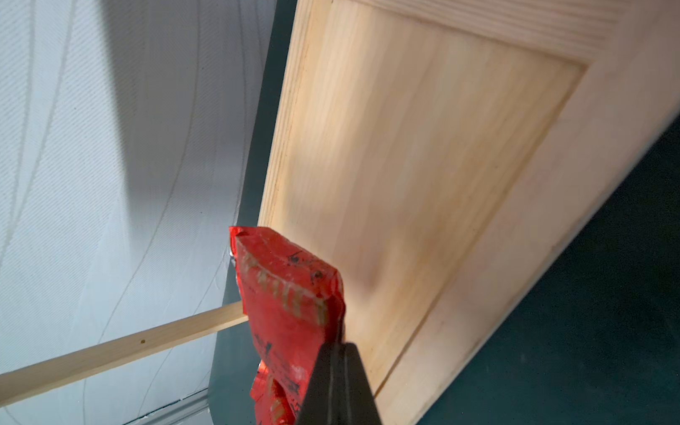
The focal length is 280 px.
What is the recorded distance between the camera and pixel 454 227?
0.373ft

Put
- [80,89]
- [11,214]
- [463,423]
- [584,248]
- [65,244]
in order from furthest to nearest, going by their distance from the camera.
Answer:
[65,244] → [11,214] → [80,89] → [463,423] → [584,248]

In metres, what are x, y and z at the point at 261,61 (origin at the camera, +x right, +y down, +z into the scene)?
(-0.083, -0.150, 0.292)

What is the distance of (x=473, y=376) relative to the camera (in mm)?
138

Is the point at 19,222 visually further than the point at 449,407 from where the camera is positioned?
Yes

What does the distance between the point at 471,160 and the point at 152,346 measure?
28.1 centimetres

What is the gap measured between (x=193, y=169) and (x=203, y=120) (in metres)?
0.058

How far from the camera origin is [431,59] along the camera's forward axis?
0.377 feet

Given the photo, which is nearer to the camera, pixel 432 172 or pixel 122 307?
pixel 432 172

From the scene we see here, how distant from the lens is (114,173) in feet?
0.916

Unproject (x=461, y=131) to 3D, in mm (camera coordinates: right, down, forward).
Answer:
(46, -29, 108)

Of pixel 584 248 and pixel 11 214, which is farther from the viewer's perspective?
pixel 11 214

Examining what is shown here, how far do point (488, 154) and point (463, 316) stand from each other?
0.059 m

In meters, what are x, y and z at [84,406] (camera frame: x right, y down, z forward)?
(-0.437, 0.307, 0.471)

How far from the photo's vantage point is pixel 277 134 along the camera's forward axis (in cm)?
21.2

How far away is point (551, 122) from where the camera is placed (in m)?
0.086

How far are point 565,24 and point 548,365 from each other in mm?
111

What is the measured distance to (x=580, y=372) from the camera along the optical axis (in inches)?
4.17

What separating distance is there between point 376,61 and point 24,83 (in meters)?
0.274

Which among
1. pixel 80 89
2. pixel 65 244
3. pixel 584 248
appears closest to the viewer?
pixel 584 248

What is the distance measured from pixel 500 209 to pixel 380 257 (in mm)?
62

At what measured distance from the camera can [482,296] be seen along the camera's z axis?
108mm

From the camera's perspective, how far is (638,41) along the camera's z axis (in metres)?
0.071
